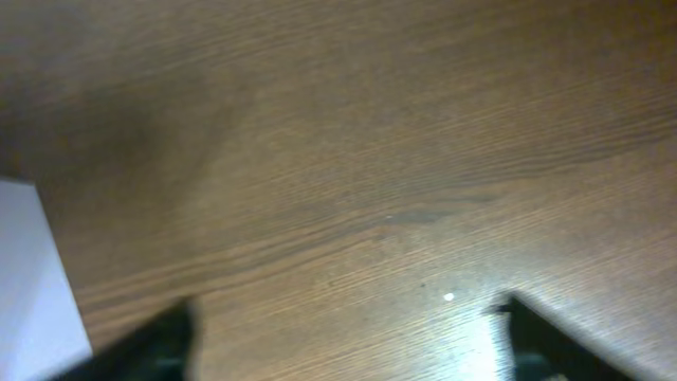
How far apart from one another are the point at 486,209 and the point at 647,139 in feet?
0.52

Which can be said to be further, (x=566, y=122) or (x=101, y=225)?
(x=566, y=122)

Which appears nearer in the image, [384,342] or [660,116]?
[384,342]

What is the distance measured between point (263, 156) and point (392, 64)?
0.425 ft

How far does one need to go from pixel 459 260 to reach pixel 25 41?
1.236ft

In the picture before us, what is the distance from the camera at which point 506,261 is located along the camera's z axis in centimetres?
26.9

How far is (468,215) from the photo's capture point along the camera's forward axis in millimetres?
271

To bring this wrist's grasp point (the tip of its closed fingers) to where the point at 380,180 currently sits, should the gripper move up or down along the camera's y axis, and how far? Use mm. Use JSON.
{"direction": "up", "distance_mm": 42}

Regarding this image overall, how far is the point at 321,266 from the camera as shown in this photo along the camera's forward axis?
259 millimetres

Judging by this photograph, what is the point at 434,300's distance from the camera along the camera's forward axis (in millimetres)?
262

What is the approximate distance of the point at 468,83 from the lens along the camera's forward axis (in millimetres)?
285

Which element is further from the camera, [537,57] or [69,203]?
[537,57]

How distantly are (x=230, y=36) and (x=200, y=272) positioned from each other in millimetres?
187

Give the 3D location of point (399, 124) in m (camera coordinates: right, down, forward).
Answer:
(0.051, -0.052, 0.276)

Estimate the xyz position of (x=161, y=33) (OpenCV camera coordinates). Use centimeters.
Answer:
(-13.9, -12.5, 27.2)

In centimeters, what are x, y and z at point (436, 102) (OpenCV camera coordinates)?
(8.3, -7.2, 28.1)

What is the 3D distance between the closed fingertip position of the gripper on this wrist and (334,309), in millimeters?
171

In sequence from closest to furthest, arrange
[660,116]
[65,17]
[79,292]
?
[79,292] < [65,17] < [660,116]

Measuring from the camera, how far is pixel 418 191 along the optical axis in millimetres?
271

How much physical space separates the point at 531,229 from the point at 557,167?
0.06m

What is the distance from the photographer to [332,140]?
0.27m

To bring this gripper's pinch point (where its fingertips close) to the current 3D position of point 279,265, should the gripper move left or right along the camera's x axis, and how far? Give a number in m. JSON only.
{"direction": "left", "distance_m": 0.042}

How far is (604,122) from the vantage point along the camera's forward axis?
28.9 cm

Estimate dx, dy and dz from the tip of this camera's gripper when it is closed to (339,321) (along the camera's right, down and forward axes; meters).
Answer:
(0.003, 0.063, 0.161)

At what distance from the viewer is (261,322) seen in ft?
0.83

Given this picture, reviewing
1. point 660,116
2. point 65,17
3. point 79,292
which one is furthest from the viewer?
point 660,116

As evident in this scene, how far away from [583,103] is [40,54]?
0.44 meters
